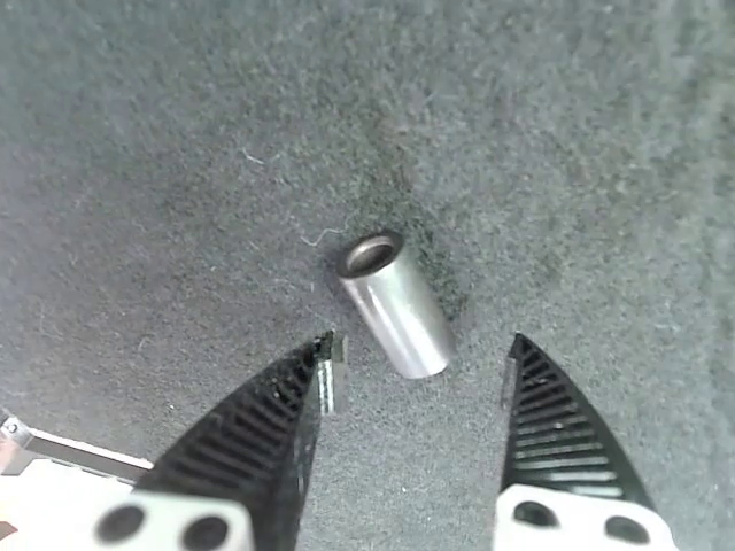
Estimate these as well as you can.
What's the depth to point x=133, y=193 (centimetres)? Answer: 14.3 centimetres
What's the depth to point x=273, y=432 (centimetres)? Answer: 9.8 centimetres
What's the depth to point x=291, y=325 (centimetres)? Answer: 16.2 centimetres
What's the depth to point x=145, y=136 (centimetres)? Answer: 13.2 centimetres
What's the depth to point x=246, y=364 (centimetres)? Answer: 17.6 centimetres
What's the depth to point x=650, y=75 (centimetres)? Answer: 10.6 centimetres
